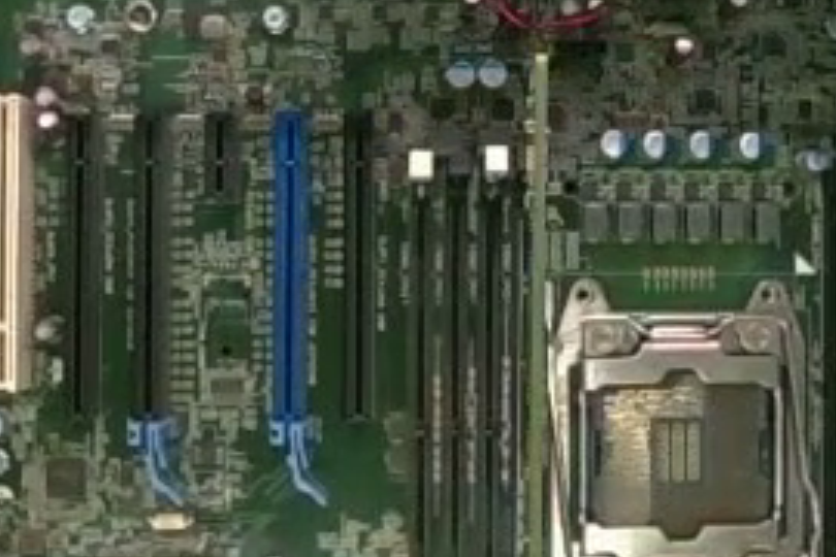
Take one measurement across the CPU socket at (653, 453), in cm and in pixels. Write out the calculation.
Physical span ≈ 7.5 cm
Endpoints: (555, 453), (806, 453)
Apparent span = 806 - 555 = 251 px
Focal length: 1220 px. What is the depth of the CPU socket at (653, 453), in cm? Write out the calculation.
Distance from the camera = focal length · physical span / apparent span = 1220 · 7.5 / 251 = 36.5 cm
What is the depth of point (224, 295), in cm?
36.3
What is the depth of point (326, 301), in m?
0.364
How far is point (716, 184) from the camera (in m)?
0.368
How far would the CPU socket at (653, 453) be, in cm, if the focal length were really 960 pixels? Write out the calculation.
Distance from the camera = focal length · physical span / apparent span = 960 · 7.5 / 251 = 28.7 cm
